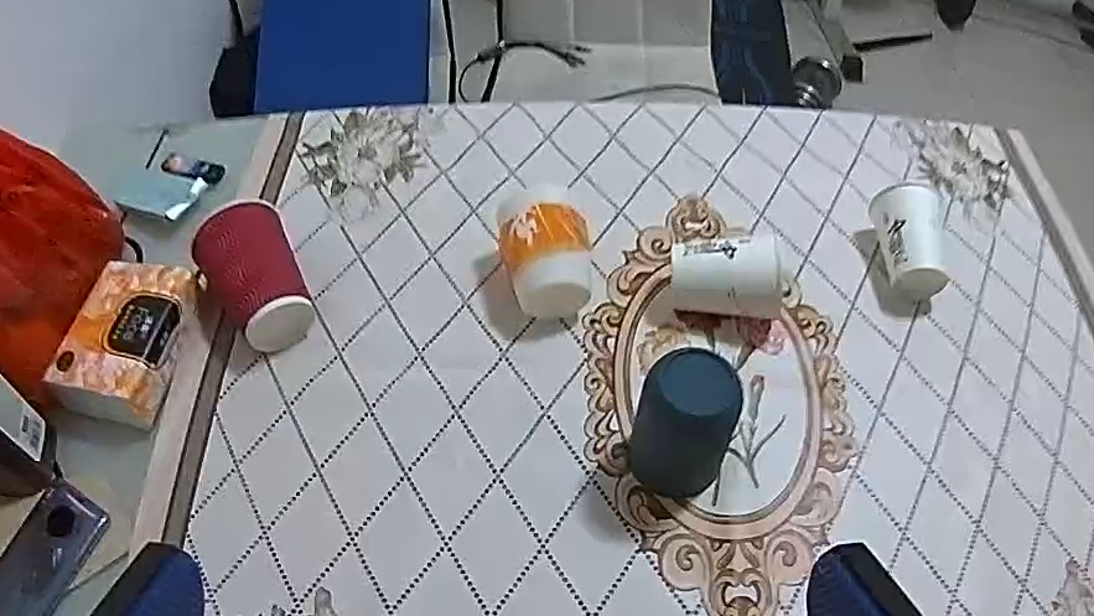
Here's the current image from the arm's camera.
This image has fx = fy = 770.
Query: I want to know how far the white cup at (726, 277) is from the camera.
A. 89 centimetres
B. 58 centimetres
C. 135 centimetres
Result: B
Query: I want to know how far the tissue box is from the camera.
A. 27 centimetres
B. 6 centimetres
C. 58 centimetres
D. 12 centimetres
Result: C
Query: I want to know how far the orange-and-white cup at (547, 262) is from the camera.
A. 59 centimetres
B. 28 centimetres
C. 13 centimetres
D. 6 centimetres
Result: A
Query: I want to know how far the red cup at (252, 277) is from the camera.
A. 59 centimetres
B. 42 centimetres
C. 84 centimetres
D. 119 centimetres
Result: A
Query: I want to know how far the phone is from the camera.
A. 51 centimetres
B. 34 centimetres
Result: A
Query: I want to know how far the dark teal cup at (685, 419) is from the camera.
A. 22 centimetres
B. 46 centimetres
Result: B
